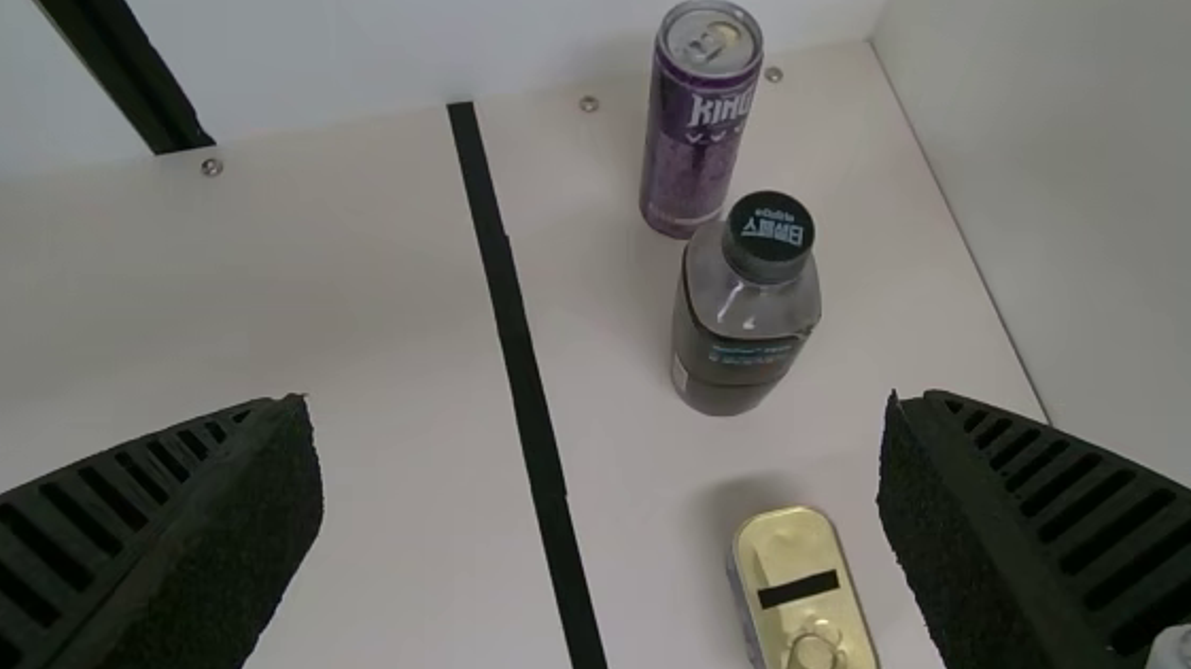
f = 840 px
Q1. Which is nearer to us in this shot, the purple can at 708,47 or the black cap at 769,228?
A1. The black cap

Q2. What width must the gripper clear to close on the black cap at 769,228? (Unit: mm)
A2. Around 37 mm

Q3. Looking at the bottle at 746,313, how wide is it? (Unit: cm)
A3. Around 7.0 cm

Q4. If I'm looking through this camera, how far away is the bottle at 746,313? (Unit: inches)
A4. Around 15.4 in

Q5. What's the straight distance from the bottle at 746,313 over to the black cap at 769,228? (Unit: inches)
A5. Around 1.7 in

